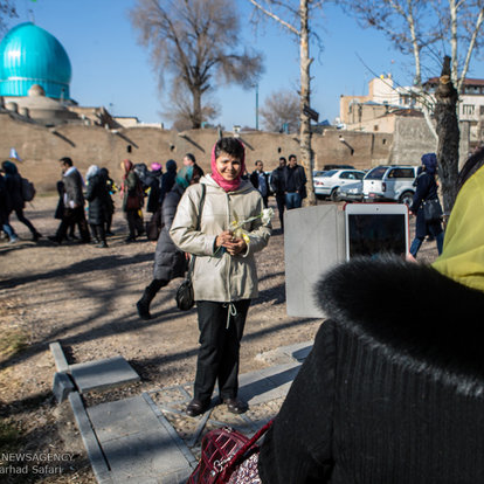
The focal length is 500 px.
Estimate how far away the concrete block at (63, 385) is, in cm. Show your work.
Edges: (60, 372), (60, 402)
Real size ≈ 25.1 cm
Size in pixels = 402 − 372 = 30 px
Distance = focal length × real size / size in pixels = 500 × 25.1 / 30 = 418.3 cm
